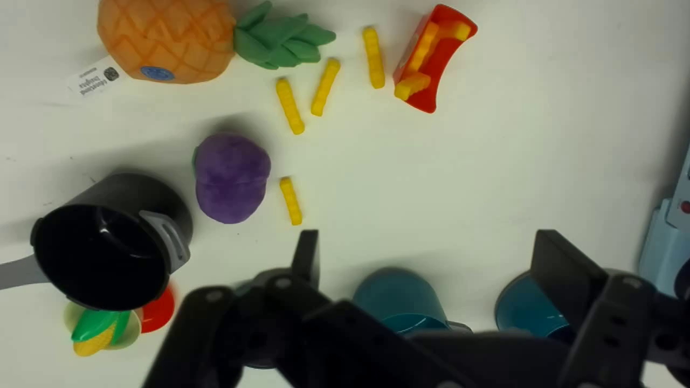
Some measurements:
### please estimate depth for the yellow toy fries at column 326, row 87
0.368m

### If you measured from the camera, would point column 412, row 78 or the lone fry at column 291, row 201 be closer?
point column 412, row 78

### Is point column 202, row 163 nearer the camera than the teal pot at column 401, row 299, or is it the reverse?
point column 202, row 163

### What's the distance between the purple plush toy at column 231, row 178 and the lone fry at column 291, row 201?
0.085m

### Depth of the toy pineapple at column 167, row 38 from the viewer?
0.279m

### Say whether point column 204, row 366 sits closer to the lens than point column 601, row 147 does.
yes

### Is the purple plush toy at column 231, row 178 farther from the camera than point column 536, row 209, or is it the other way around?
point column 536, row 209

